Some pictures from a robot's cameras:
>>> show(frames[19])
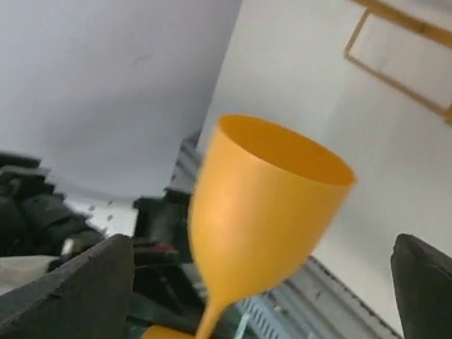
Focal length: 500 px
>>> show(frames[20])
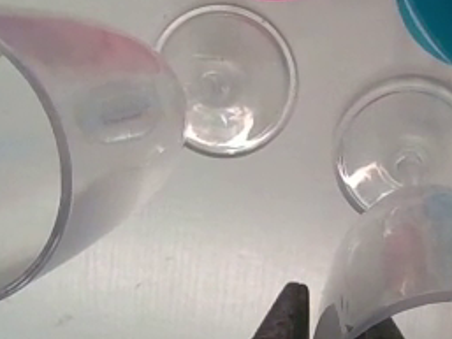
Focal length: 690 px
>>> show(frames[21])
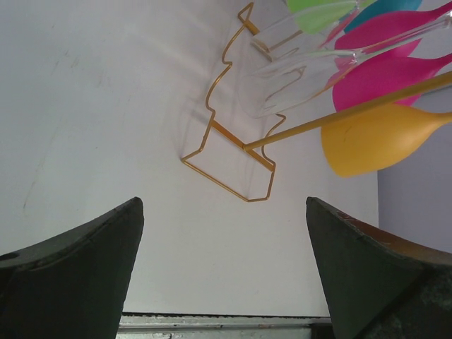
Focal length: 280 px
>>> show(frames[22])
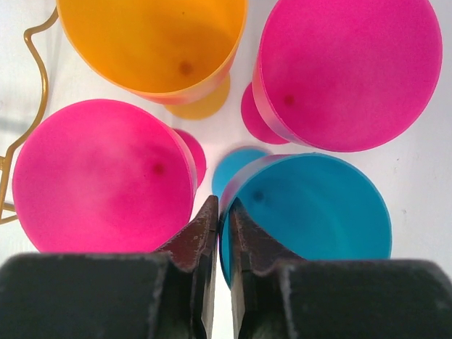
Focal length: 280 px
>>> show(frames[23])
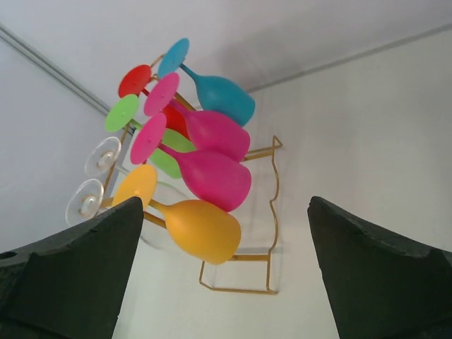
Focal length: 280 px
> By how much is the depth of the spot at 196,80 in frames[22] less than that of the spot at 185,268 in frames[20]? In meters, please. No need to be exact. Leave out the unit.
0.11
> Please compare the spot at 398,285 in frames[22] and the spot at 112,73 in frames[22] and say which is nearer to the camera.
spot at 398,285 in frames[22]
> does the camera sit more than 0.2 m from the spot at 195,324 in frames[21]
Yep.
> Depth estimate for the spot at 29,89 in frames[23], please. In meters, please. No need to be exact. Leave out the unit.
0.86
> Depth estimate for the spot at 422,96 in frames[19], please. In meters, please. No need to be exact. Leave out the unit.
0.45
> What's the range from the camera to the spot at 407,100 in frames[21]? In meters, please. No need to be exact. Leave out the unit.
0.32
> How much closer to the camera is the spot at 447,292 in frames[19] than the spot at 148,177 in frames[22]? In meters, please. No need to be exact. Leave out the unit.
0.13
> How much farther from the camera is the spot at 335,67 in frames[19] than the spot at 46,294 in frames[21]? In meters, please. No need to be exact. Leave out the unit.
0.50
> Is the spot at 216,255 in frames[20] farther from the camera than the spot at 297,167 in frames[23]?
Nope.
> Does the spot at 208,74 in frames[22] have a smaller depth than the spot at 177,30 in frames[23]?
Yep.
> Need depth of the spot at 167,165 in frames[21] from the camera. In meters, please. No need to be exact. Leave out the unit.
0.39
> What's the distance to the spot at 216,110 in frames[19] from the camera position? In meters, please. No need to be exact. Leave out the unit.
0.84
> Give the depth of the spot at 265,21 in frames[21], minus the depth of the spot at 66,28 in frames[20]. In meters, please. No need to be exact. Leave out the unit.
0.47
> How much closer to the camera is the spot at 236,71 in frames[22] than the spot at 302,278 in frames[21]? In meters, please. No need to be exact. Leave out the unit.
0.27
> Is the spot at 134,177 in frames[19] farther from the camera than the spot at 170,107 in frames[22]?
Yep.
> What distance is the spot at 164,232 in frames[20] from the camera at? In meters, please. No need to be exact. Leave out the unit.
0.35
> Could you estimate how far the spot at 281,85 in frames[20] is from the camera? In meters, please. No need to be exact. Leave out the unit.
0.32
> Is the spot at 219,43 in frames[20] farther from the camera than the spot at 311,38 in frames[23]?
Nope.
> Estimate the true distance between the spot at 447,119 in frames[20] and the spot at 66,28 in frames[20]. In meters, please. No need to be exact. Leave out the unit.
0.21
